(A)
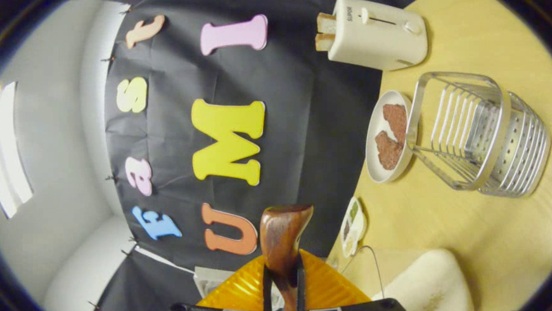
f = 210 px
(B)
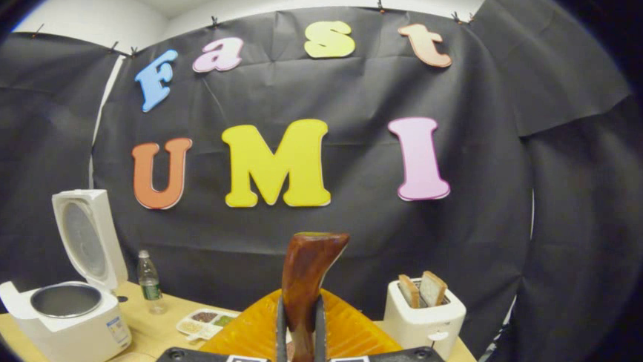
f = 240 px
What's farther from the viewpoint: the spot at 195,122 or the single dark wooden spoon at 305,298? the spot at 195,122
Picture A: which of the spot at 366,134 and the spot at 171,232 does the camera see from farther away the spot at 171,232
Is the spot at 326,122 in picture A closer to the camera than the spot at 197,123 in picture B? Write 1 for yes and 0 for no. 1
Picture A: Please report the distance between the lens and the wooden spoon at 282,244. approximately 110 millimetres
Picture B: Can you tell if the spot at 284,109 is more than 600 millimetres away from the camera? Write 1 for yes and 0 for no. 1
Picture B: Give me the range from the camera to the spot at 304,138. approximately 769 millimetres
